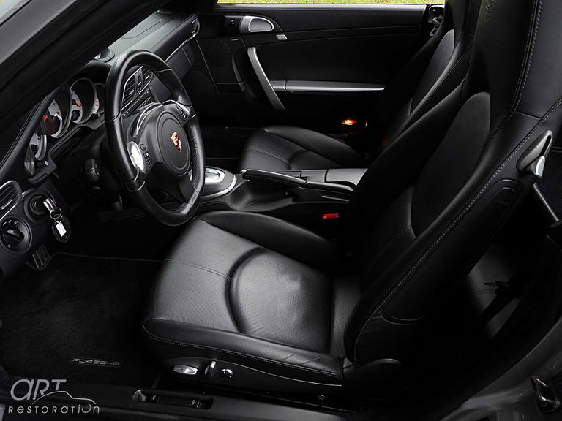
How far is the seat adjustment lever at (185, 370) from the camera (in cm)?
96.5
